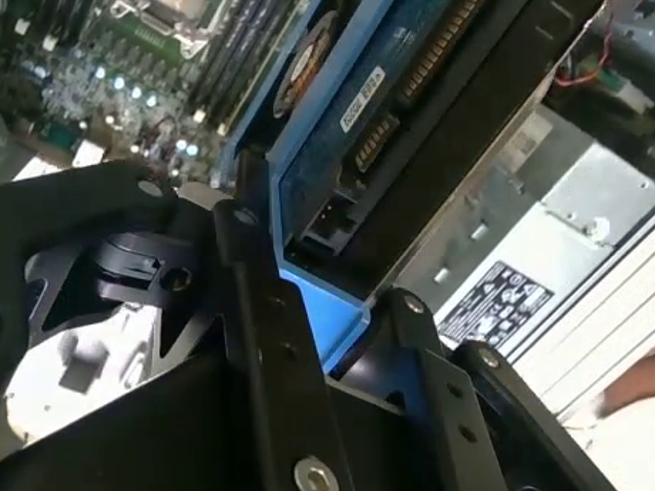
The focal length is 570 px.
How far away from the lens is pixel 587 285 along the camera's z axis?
1.204ft

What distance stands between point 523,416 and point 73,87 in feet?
1.33

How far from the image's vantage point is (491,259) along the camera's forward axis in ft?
1.15

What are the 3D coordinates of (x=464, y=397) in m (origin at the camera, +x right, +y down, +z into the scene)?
(0.022, 0.025, 0.094)

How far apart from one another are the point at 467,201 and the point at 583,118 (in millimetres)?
101

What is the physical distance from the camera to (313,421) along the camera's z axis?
73 millimetres

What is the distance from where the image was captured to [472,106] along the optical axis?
116mm

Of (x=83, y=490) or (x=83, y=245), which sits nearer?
(x=83, y=490)

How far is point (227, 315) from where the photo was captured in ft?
0.29

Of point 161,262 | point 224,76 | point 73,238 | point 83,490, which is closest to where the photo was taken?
point 83,490

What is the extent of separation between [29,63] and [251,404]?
0.41 meters

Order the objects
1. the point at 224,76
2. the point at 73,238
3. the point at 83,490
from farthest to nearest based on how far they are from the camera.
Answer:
the point at 224,76 → the point at 73,238 → the point at 83,490

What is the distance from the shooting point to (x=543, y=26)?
0.11 m

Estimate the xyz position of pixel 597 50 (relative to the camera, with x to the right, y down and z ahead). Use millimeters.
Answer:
(166, -120, 355)

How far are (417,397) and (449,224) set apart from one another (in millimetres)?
318

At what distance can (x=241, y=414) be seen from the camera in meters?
0.07

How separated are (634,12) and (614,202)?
4.33 inches

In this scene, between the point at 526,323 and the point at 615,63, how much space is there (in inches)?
6.89

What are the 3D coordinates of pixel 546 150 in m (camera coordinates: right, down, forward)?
(0.132, -0.058, 0.351)

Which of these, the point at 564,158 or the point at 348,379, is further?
the point at 564,158

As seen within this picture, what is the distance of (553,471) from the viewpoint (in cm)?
9.7

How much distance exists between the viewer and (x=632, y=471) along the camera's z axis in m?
0.88

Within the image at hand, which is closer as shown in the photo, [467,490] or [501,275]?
[467,490]
